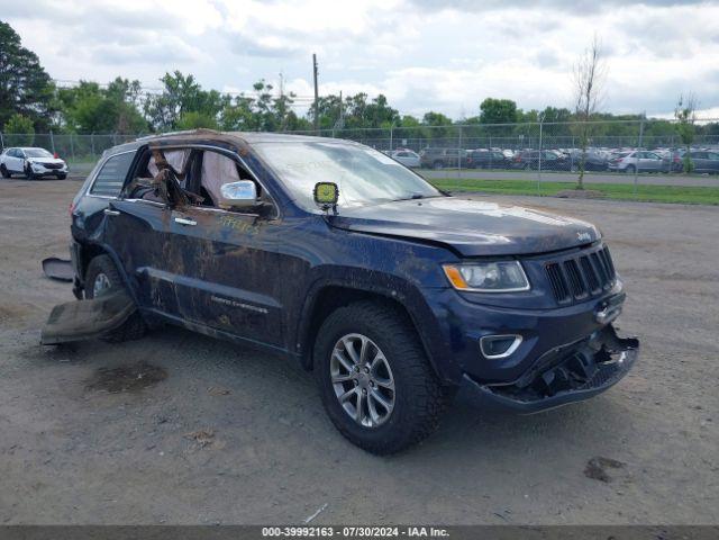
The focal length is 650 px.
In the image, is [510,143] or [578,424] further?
[510,143]

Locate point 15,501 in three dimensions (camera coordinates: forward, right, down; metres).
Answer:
(3.31, -1.75, 1.17)

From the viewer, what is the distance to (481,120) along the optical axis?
62938 mm

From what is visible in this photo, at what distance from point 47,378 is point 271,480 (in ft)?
8.03

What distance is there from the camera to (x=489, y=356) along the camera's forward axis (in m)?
3.31

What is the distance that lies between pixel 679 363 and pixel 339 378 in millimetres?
2868

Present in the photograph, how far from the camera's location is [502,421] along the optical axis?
4176 millimetres

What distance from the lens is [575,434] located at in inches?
155

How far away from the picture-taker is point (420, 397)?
3439mm

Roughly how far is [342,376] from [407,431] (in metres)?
0.54

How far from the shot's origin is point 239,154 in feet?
15.0

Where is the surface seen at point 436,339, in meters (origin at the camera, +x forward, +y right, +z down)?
(3.36, 0.40, 0.36)

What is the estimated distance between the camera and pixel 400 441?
358 centimetres

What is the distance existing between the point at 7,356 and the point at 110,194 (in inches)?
63.8

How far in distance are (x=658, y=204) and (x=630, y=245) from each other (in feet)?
26.9

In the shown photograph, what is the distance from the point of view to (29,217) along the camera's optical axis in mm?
15352

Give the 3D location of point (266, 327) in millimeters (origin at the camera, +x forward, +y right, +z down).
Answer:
(4270, -608, 380)

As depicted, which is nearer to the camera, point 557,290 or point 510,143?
point 557,290

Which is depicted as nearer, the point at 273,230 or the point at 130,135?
the point at 273,230

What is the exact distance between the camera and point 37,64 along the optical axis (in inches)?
2539

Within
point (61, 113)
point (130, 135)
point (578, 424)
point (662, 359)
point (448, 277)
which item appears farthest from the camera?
point (61, 113)

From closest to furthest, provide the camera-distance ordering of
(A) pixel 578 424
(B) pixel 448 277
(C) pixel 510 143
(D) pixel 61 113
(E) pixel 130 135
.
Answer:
(B) pixel 448 277
(A) pixel 578 424
(C) pixel 510 143
(E) pixel 130 135
(D) pixel 61 113

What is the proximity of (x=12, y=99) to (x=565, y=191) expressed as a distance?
58729 mm
